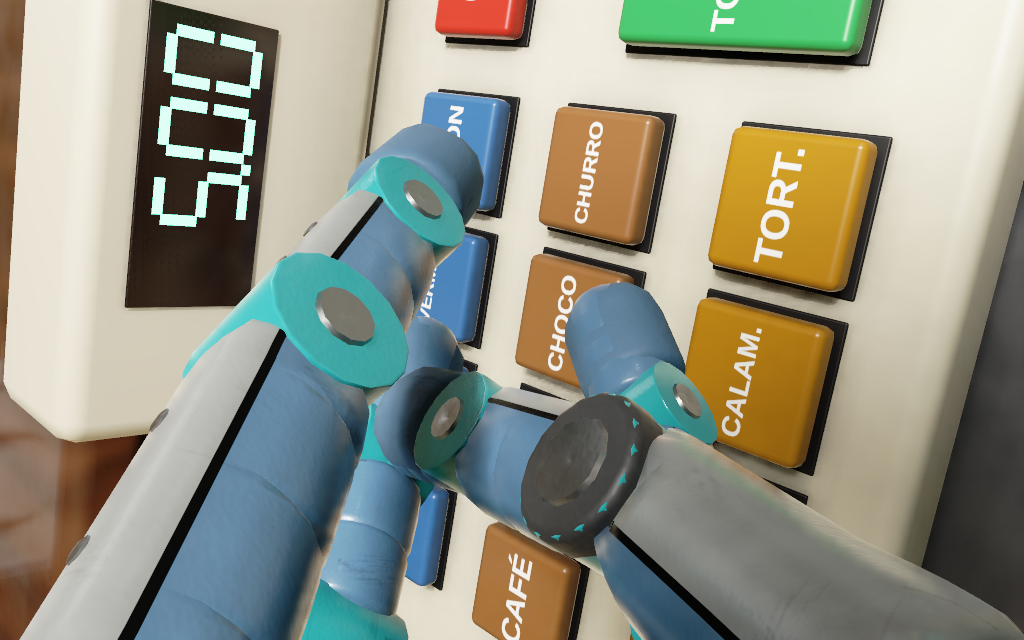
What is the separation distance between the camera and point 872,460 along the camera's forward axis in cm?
24.8

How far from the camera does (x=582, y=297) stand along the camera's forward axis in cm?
13.6

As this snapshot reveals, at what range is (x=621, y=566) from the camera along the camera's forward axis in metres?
0.069

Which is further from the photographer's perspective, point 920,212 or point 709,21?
point 709,21

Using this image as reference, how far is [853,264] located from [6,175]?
462 millimetres

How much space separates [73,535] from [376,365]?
45.8 cm

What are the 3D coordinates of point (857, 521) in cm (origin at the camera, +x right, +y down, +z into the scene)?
(9.7, 5.7, 25.1)

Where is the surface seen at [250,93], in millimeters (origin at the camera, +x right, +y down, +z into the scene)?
(-100, -87, 342)

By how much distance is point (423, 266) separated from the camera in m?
0.096

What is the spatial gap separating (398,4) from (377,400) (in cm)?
29.1

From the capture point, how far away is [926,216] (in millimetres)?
236

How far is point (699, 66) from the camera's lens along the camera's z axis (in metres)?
0.282

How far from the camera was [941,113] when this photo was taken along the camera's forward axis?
233 mm

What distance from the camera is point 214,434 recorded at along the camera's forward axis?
6.1 cm

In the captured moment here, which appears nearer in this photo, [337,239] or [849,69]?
[337,239]

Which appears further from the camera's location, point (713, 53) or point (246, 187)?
point (246, 187)

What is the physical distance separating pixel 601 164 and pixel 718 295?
59 mm

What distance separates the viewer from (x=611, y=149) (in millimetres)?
292

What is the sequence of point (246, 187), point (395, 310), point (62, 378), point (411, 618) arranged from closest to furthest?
point (395, 310) → point (62, 378) → point (246, 187) → point (411, 618)

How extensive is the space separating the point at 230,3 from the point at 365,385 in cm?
29.7

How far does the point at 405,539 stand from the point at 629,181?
0.625 feet

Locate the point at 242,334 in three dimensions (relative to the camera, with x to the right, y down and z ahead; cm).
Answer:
(-2.1, 0.1, 7.0)

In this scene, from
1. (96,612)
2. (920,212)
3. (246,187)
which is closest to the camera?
(96,612)
